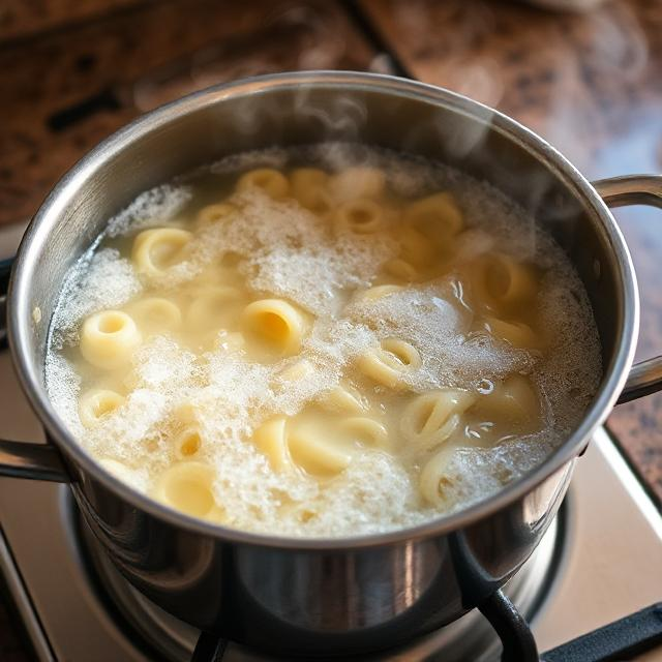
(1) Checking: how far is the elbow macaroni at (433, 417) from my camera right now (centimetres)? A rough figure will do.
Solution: ~53 centimetres
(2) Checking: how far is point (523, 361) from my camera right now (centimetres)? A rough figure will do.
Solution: ~56 centimetres
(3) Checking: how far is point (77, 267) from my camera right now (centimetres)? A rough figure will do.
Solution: ~59 centimetres
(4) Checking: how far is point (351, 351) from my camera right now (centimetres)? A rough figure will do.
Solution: ~56 centimetres
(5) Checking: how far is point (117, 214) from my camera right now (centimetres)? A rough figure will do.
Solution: ~61 centimetres
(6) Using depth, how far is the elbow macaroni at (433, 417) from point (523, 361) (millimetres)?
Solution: ~50 millimetres
